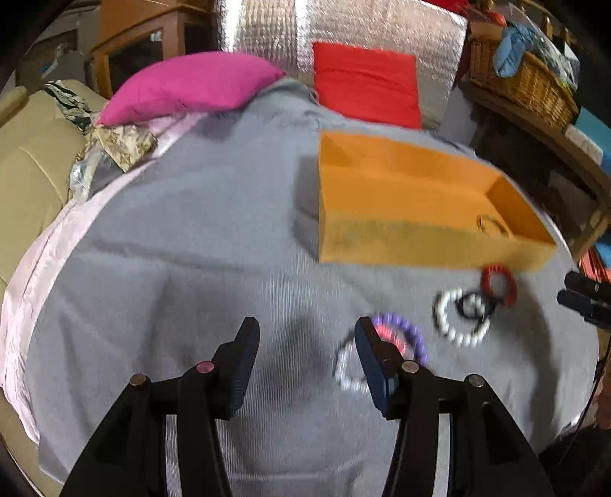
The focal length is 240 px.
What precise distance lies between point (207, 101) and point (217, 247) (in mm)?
281

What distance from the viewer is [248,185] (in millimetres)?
309

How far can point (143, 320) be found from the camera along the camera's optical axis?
171 mm

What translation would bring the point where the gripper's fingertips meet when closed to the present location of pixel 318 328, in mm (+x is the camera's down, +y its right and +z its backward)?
(18, 11, -53)

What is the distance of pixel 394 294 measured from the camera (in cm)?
20.9

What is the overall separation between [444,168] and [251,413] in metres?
0.43

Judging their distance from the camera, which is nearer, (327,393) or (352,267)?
(327,393)

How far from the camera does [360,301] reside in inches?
7.97

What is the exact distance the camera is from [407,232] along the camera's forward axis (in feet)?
0.63

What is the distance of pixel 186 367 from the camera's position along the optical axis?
0.15 metres

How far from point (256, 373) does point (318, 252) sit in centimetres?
12.5

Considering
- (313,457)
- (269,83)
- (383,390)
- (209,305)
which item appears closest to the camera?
(383,390)

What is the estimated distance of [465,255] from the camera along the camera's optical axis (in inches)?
8.25

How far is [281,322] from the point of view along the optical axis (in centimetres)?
18.5

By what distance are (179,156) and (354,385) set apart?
457 millimetres

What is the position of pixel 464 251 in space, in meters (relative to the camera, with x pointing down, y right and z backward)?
(-0.012, 0.168, -0.206)

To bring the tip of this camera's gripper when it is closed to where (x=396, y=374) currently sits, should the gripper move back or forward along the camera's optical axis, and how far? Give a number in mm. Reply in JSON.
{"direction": "back", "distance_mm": 58}

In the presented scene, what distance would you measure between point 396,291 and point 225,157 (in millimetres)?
347

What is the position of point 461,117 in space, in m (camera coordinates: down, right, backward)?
(-0.697, 0.753, -0.778)

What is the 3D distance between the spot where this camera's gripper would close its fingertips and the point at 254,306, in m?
0.07

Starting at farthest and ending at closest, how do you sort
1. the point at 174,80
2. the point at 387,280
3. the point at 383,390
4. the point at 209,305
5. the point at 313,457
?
the point at 174,80 > the point at 387,280 > the point at 209,305 > the point at 313,457 > the point at 383,390

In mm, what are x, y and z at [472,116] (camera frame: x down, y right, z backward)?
(-712, 811, -750)

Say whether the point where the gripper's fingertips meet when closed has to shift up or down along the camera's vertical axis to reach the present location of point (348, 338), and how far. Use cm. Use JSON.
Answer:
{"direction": "down", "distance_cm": 2.6}

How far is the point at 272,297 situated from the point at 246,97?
14.95 inches

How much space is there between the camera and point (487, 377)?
0.15m

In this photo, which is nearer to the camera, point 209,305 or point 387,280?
point 209,305

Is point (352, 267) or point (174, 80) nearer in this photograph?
point (352, 267)
